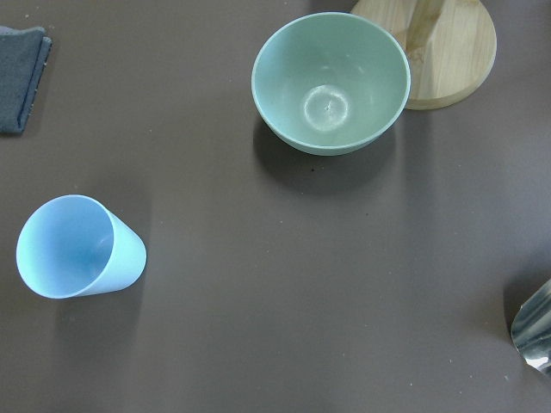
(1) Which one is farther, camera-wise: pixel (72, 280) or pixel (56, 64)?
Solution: pixel (56, 64)
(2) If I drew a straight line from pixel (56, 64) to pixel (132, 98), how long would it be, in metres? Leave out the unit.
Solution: 0.103
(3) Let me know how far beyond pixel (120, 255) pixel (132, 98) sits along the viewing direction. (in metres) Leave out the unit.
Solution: 0.113
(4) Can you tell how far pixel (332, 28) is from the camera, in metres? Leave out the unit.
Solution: 0.363
